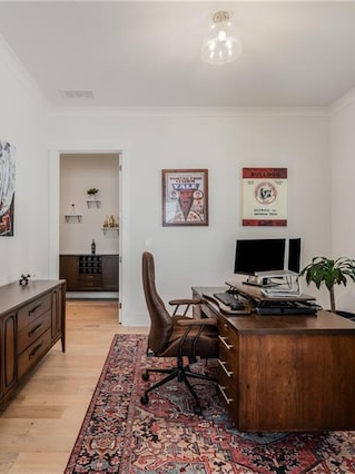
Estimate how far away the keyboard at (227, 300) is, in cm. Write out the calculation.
Opposite edges: (213, 296), (245, 303)
Actual size ≈ 24.5 cm
Size in pixels = √((245 - 213)² + (303 - 296)²) = 33 px
Focal length ≈ 320 px
Distance = focal length · actual size / size in pixels = 320 · 24.5 / 33 = 237.6 cm
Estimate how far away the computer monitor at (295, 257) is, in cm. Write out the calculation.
Opposite edges: (295, 238), (294, 272)
Actual size ≈ 36.2 cm
Size in pixels = √((295 - 294)² + (272 - 238)²) = 34 px
Distance = focal length · actual size / size in pixels = 320 · 36.2 / 34 = 340.7 cm
